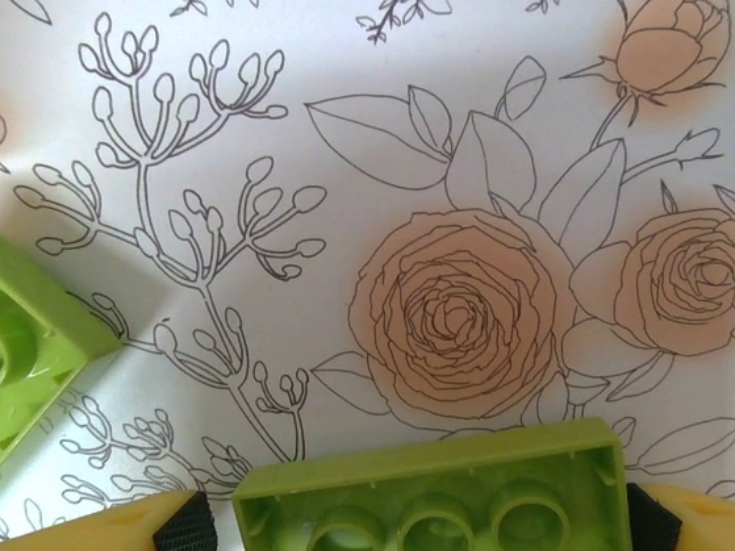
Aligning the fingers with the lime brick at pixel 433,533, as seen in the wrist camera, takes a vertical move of 3 millimeters down.
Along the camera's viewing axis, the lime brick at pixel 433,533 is 93 millimeters out.
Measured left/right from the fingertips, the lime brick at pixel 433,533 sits 3 millimeters right.
